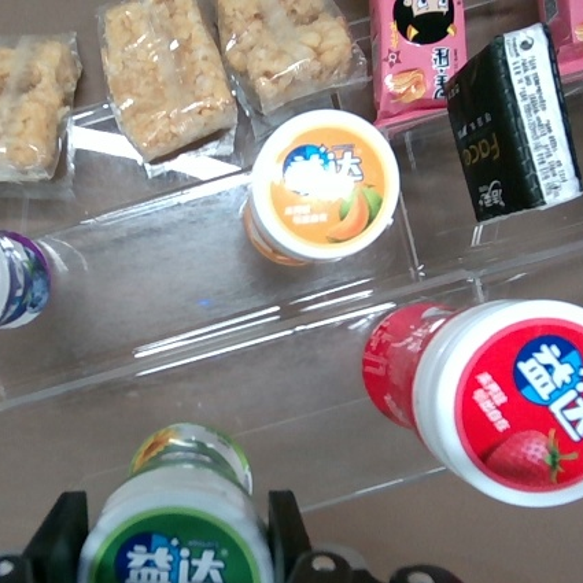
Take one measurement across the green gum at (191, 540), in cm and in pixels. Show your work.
Actual size: about 4.6 cm
Opposite edges: (85, 540), (266, 540)
Size in the image = 266 - 85 = 181 px
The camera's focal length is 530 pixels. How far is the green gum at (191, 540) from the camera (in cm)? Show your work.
Depth = focal length * actual size / size in the image = 530 * 4.6 / 181 = 13.5 cm
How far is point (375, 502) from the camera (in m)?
0.37
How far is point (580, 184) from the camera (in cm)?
22.1
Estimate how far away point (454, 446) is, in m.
0.14
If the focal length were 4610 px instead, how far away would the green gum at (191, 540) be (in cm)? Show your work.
Depth = focal length * actual size / size in the image = 4610 * 4.6 / 181 = 117.2 cm
